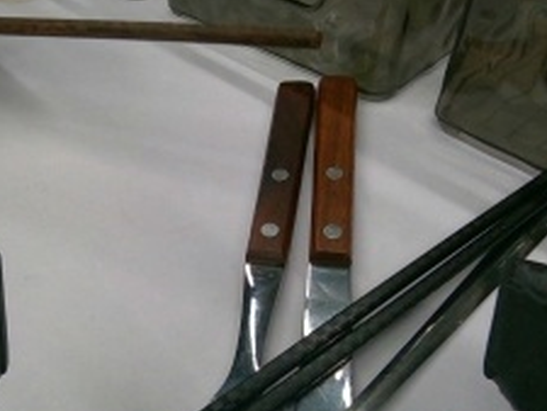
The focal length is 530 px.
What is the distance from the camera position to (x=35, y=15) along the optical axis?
312 millimetres

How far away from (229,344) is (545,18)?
136 mm

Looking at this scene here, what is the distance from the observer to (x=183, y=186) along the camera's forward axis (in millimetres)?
202

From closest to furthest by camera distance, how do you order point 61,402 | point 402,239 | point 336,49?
point 61,402 < point 402,239 < point 336,49

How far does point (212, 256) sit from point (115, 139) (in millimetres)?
81

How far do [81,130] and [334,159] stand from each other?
11.3cm

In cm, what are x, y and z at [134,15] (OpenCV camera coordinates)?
(-8.2, -11.1, 30.6)

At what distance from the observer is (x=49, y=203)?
19.6 centimetres

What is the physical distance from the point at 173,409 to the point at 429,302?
8.2 centimetres

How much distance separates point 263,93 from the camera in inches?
9.61

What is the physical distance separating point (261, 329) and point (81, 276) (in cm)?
6.5

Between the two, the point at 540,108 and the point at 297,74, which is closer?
the point at 540,108

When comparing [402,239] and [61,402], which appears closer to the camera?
[61,402]

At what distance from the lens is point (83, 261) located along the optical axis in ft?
0.58

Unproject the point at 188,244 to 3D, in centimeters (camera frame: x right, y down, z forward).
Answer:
(-3.0, 1.4, 18.1)

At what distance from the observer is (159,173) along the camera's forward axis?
20.7cm

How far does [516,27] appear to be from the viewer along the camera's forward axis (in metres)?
0.18

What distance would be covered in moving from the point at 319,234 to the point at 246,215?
0.099 feet

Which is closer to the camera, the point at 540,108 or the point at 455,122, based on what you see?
the point at 540,108

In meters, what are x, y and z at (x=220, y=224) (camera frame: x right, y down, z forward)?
(-0.020, 0.007, 0.187)

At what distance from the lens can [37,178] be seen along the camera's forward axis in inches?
8.11

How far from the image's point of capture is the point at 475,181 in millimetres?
203

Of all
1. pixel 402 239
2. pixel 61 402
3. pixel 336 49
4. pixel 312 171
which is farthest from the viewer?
pixel 336 49
